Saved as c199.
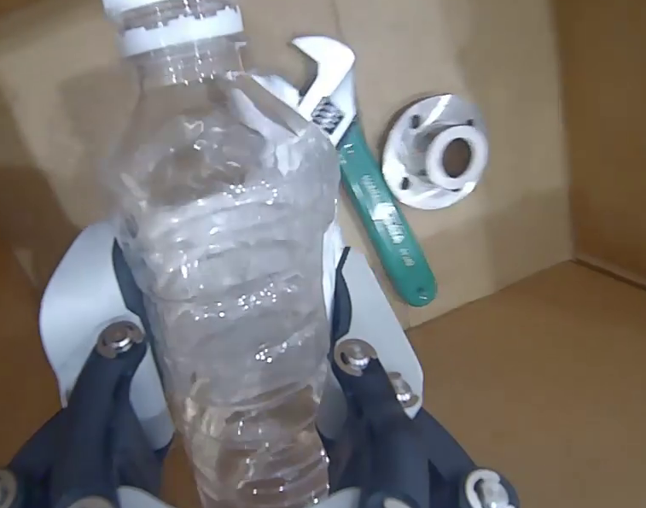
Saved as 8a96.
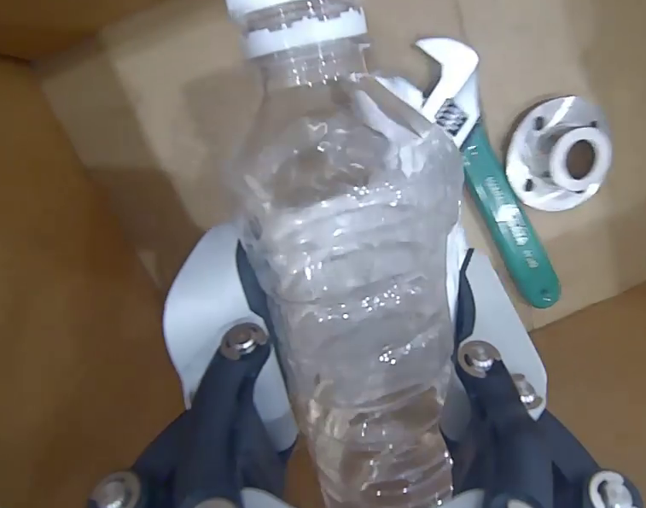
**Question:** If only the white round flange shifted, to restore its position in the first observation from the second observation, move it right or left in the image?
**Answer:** Left

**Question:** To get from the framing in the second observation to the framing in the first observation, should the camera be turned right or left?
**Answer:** Right

